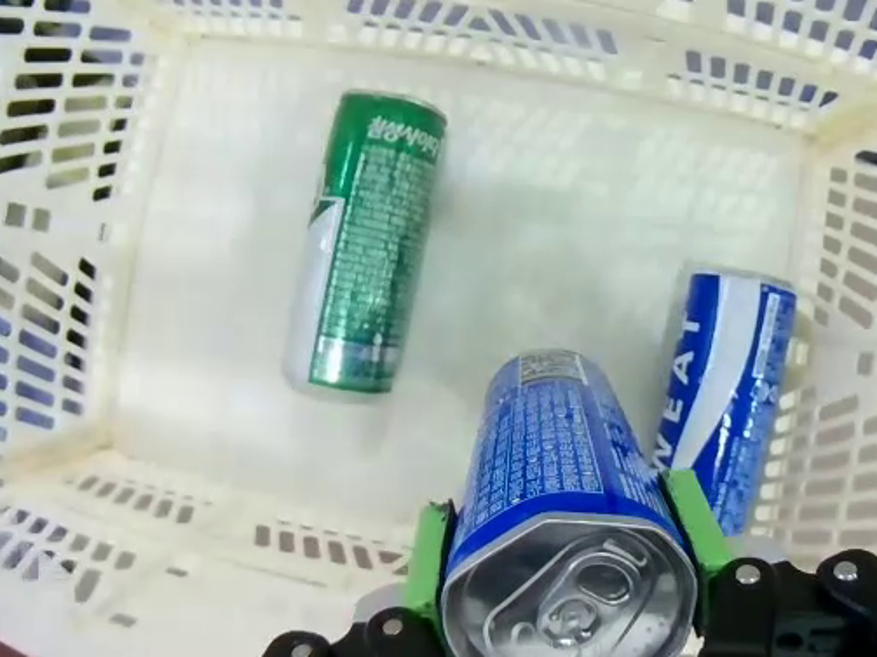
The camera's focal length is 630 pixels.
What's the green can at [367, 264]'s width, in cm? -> 5.2cm.
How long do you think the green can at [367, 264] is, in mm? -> 126mm.
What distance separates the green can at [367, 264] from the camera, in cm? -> 25.8cm.
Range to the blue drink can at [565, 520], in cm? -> 10.0cm.
